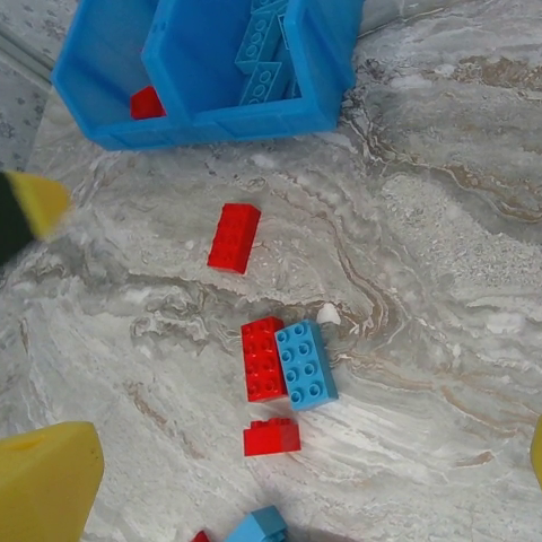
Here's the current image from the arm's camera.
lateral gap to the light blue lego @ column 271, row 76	left 0.040 m
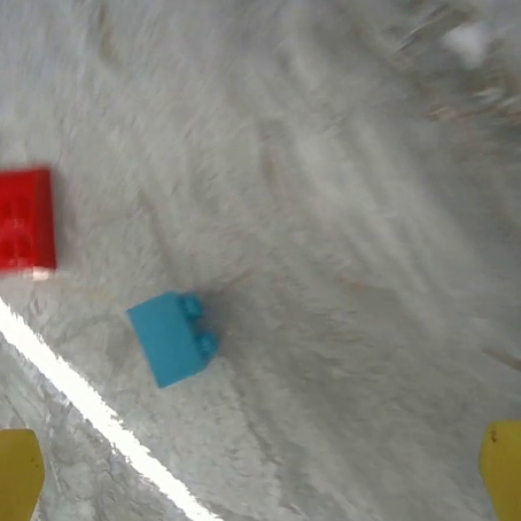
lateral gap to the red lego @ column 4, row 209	left 0.103 m
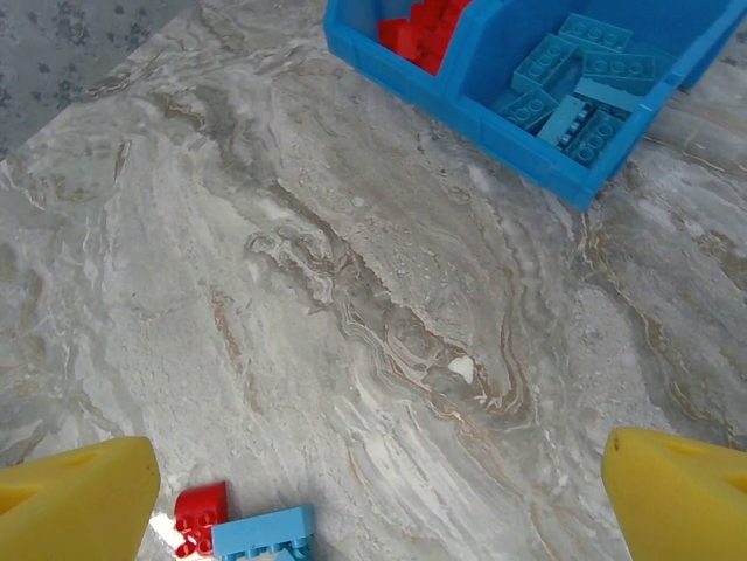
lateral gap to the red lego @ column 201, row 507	left 0.124 m
